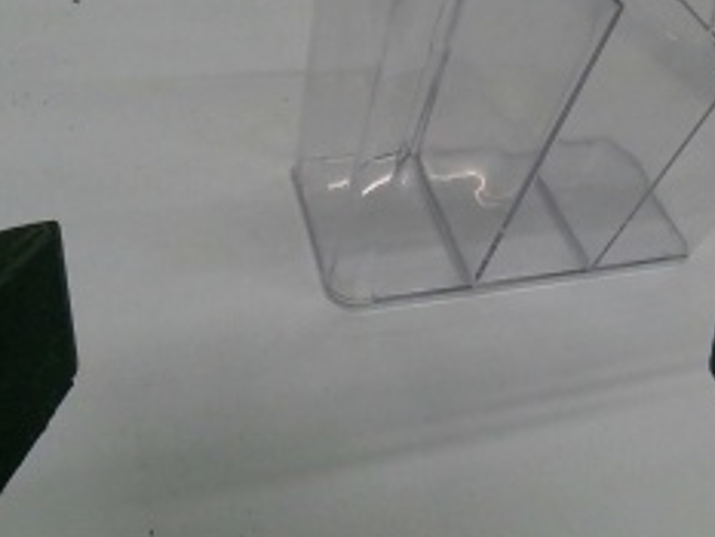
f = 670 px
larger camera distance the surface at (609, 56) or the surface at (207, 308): the surface at (207, 308)
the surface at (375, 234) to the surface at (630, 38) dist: 8.1 cm
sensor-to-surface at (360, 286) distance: 19.5 cm
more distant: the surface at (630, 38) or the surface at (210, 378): the surface at (210, 378)
